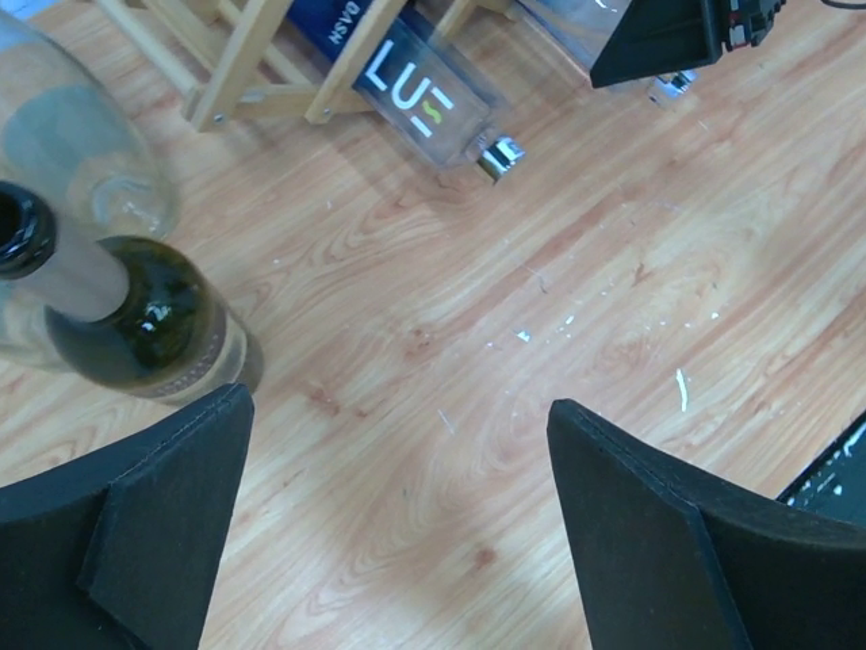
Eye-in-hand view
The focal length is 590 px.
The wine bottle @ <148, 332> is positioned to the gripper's left.
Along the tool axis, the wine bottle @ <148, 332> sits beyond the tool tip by 7.9 cm.
